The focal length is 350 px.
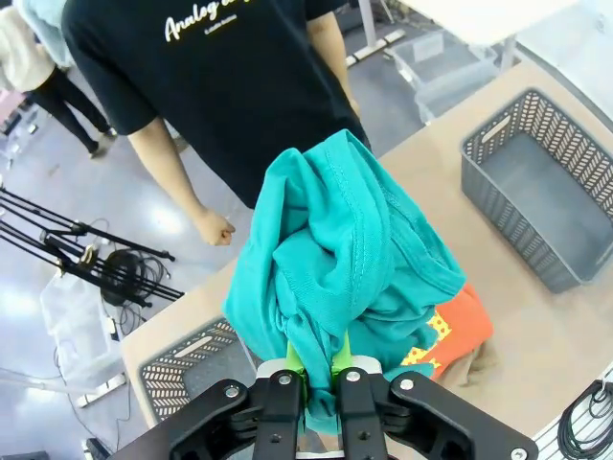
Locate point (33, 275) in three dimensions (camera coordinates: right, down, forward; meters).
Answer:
(-2.311, 0.386, 2.301)

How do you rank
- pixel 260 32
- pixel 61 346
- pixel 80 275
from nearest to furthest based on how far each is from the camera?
pixel 260 32, pixel 80 275, pixel 61 346

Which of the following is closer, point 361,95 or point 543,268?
point 543,268

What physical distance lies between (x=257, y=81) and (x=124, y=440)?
1.961 m

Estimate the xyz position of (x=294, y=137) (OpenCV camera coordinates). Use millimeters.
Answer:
(-20, -176, 648)

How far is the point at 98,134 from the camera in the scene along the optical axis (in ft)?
8.453

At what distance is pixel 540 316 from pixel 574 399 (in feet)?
0.542

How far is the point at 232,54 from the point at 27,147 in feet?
14.194

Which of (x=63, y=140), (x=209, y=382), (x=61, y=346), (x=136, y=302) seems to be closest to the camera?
(x=209, y=382)

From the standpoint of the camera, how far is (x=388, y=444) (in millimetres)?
482

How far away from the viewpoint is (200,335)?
1.762 ft

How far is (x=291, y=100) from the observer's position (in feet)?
1.902

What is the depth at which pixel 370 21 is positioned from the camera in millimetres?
1710

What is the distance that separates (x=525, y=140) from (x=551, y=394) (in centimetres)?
47.6

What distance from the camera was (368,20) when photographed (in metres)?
1.703

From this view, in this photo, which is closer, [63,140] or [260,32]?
[260,32]

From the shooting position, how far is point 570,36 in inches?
47.25

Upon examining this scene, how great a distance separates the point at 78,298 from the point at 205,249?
1.019 meters

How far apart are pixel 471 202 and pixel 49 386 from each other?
2.057 metres

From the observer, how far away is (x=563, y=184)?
52.8cm

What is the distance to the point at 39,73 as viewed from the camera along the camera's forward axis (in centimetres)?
172.6

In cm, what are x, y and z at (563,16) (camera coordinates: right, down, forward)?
(130.6, -107.6, 114.9)

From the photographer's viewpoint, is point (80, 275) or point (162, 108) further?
point (80, 275)
